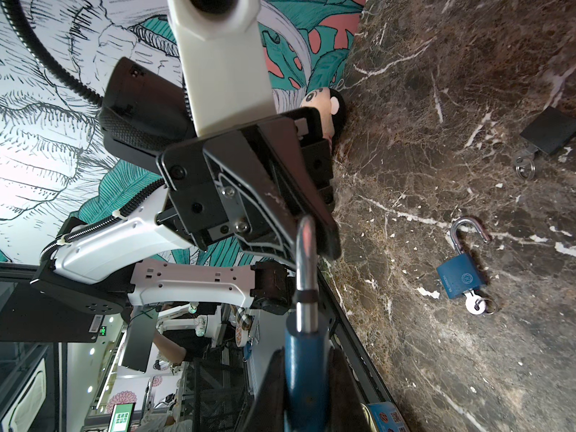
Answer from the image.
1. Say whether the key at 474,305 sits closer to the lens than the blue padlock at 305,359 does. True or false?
false
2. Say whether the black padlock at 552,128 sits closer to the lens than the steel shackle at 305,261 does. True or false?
false
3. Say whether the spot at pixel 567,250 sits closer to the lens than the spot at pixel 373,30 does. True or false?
true
